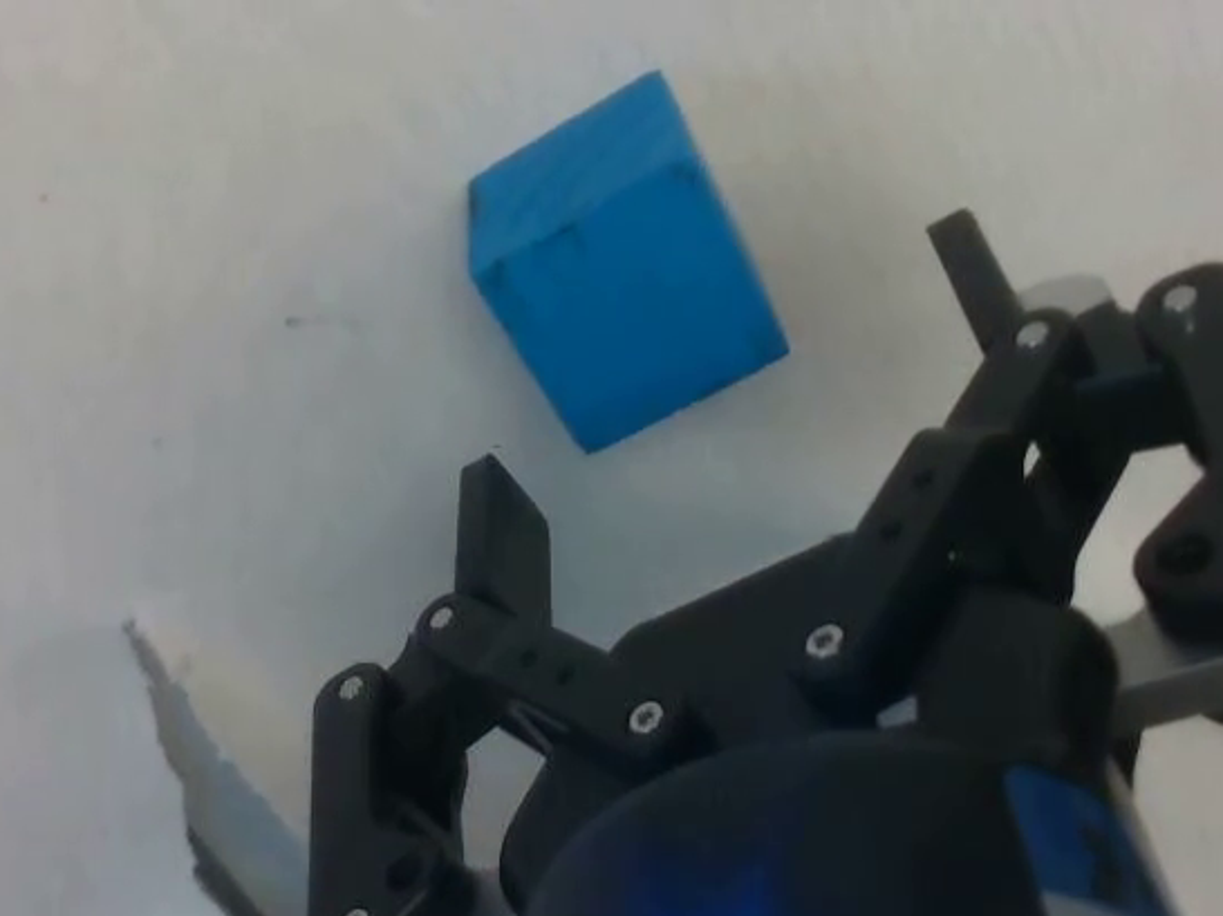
- the blue cube - width: 4.9 cm
